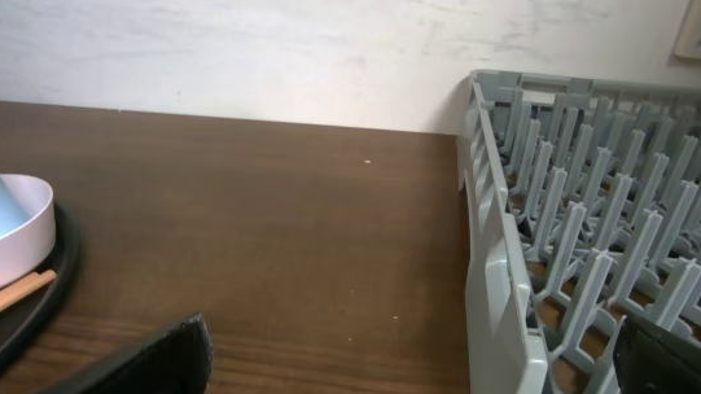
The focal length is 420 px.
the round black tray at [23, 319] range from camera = 28.9 centimetres
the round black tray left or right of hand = left
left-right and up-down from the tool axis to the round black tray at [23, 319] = left by 26.7 centimetres; down by 13.6 centimetres
